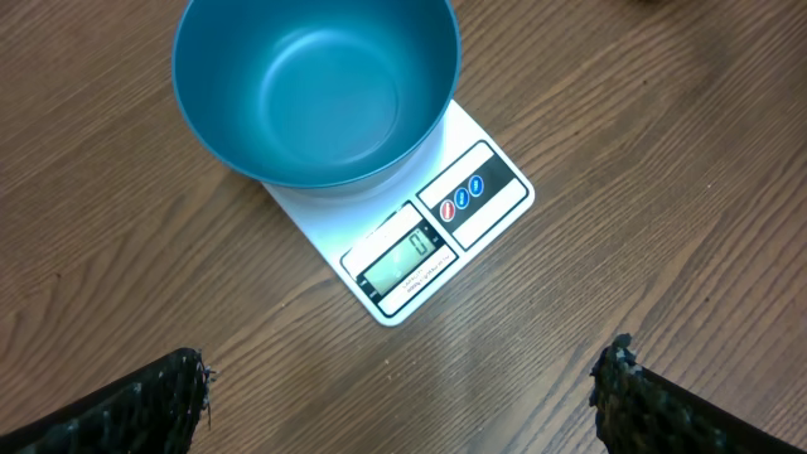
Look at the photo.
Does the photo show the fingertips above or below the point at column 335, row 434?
above
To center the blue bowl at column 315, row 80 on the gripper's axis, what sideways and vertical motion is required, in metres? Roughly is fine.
left 0.07 and up 0.04
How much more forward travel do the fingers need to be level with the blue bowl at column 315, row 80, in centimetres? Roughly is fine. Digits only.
25
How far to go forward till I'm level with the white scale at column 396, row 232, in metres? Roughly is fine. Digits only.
0.19
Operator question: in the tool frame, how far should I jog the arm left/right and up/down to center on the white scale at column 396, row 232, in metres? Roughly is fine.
left 0.01 and down 0.06
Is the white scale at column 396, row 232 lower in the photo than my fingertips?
no
